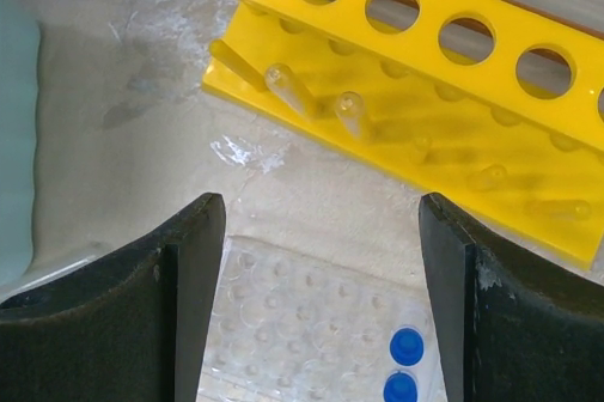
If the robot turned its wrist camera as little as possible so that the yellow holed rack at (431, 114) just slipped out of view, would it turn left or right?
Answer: Left.
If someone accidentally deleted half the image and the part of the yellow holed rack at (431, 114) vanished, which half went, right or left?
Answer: Right.
